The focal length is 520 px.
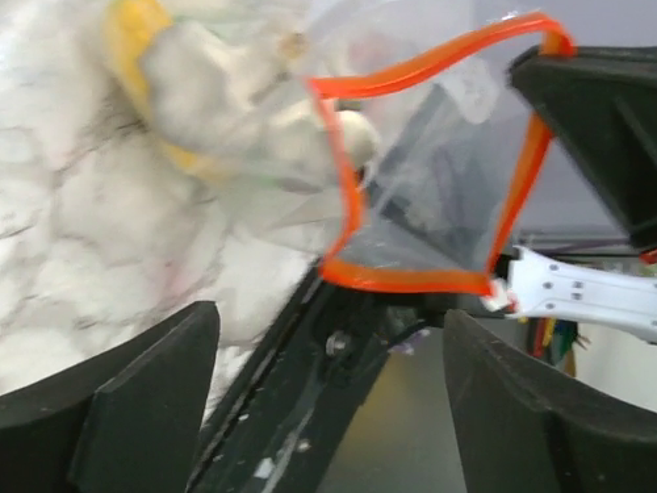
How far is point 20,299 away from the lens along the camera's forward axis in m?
0.307

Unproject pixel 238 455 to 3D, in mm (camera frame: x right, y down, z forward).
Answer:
(-74, 172, 423)

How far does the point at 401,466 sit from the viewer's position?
22.84 inches

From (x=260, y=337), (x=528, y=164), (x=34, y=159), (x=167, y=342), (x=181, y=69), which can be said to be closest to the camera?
(x=167, y=342)

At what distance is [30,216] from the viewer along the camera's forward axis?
1.021 feet

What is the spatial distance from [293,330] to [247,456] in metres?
0.113

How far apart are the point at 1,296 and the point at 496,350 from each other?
29.7 centimetres

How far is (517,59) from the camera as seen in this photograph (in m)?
0.184

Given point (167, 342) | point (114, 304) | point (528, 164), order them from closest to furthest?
point (167, 342) < point (528, 164) < point (114, 304)

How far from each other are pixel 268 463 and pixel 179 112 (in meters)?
0.306

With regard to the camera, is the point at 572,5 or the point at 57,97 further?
the point at 572,5

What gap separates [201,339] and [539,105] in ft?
0.471

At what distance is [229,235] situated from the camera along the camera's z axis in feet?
1.356

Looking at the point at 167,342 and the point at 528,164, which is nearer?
the point at 167,342

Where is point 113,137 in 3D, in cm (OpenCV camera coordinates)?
(-14.3, -7.2, 34.7)

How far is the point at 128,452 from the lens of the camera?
90 mm

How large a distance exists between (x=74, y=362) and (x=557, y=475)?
1.078 feet

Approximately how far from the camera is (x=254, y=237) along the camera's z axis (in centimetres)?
43.1

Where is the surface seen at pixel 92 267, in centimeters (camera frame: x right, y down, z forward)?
(-15.3, 1.4, 33.8)

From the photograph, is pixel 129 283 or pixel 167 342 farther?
pixel 129 283

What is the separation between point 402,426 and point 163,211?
0.370 m

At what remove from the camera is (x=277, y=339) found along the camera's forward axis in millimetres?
452

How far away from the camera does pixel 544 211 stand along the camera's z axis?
0.752 m
